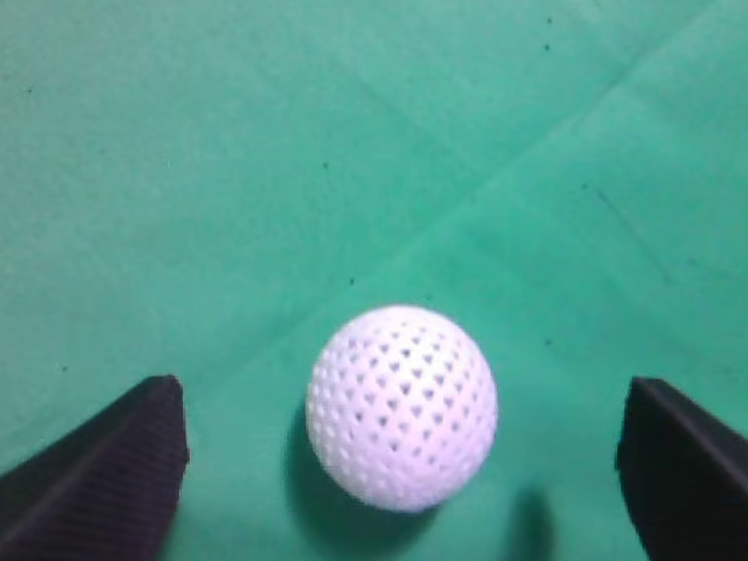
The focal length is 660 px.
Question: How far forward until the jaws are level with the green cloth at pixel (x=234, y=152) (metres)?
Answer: 0.057 metres.

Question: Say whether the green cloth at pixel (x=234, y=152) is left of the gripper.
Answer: Yep.

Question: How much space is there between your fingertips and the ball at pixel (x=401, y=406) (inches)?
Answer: 0.2 inches.

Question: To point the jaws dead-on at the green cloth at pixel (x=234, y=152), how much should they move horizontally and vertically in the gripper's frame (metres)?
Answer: 0.042 metres to the left / 0.038 metres up.

